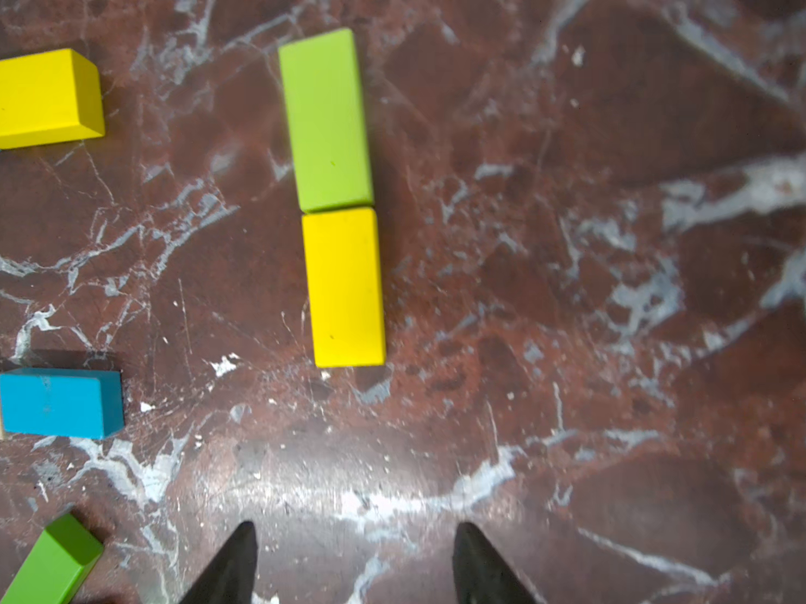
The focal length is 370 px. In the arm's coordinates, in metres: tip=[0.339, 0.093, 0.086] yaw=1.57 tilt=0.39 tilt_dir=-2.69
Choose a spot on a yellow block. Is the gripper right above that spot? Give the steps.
Yellow block: at (344, 288)
Spot straight below the gripper: (386, 422)
Offset right in the picture ≈ -0.017 m
Offset up in the picture ≈ 0.059 m
Picture right, in the arm's axes = (cos(yaw), sin(yaw)) = (cos(1.57), sin(1.57)) = (0.001, 1.000)
Picture up, in the arm's axes = (-sin(yaw), cos(yaw)) = (-1.000, 0.001)
Move = offset right · picture right + offset up · picture up = -0.017 · (0.001, 1.000) + 0.059 · (-1.000, 0.001) = (-0.059, -0.017) m
Target = tip + move = (0.339, 0.093) + (-0.059, -0.017) = (0.280, 0.076) m
Distance to move = √((-0.059)² + (-0.017)²) = 0.061 m
Lined up (within 0.02 m)? 0.061 ≥ 0.02, so no
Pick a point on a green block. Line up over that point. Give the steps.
Green block: at (326, 120)
Spot straight below the gripper: (386, 422)
Offset right in the picture ≈ -0.025 m
Offset up in the picture ≈ 0.121 m
Picture right, in the arm's axes = (cos(yaw), sin(yaw)) = (cos(1.57), sin(1.57)) = (0.001, 1.000)
Picture up, in the arm's axes = (-sin(yaw), cos(yaw)) = (-1.000, 0.001)
Move = offset right · picture right + offset up · picture up = -0.025 · (0.001, 1.000) + 0.121 · (-1.000, 0.001) = (-0.121, -0.025) m
Target = tip + move = (0.339, 0.093) + (-0.121, -0.025) = (0.218, 0.068) m
Distance to move = √((-0.121)² + (-0.025)²) = 0.124 m
Lined up to begin with (within 0.02 m)? 0.124 ≥ 0.02, so no
